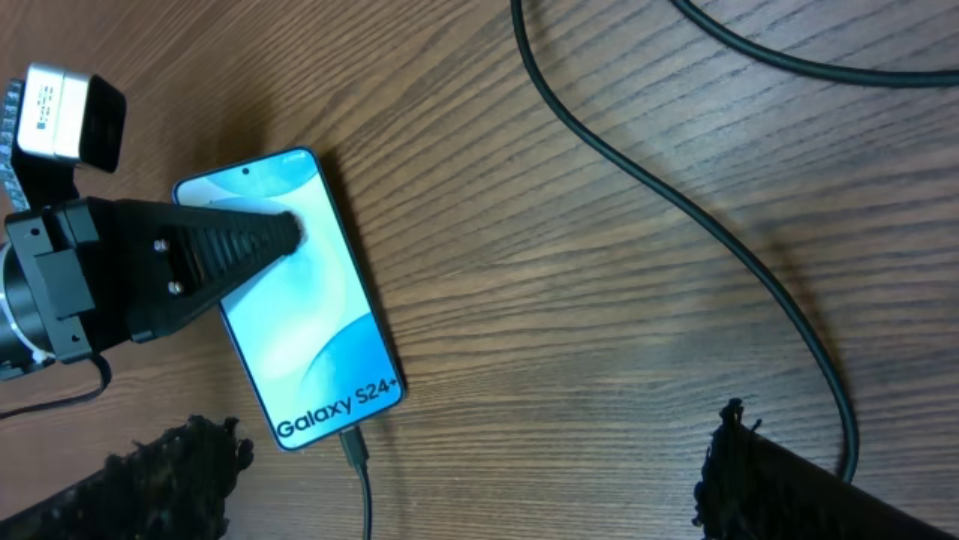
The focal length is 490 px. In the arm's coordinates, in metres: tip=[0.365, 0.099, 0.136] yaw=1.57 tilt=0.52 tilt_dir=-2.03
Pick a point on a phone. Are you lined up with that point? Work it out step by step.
Phone: at (304, 324)
Spot straight below the gripper: (622, 287)
Error right in the image: about -0.166 m
Error up in the image: about -0.035 m
Image right, in the arm's axes = (cos(yaw), sin(yaw)) = (cos(1.57), sin(1.57)) = (0.001, 1.000)
Image up, in the arm's axes = (-sin(yaw), cos(yaw)) = (-1.000, 0.001)
Move = error right * image right + error up * image up = -0.166 * (0.001, 1.000) + (-0.035) * (-1.000, 0.001) = (0.035, -0.166) m
Target = tip + move = (0.365, 0.099) + (0.035, -0.166) = (0.400, -0.067) m
Length of the move = sqrt(0.035^2 + (-0.166)^2) = 0.170 m
Lined up (within 0.02 m)? 0.170 >= 0.02, so no
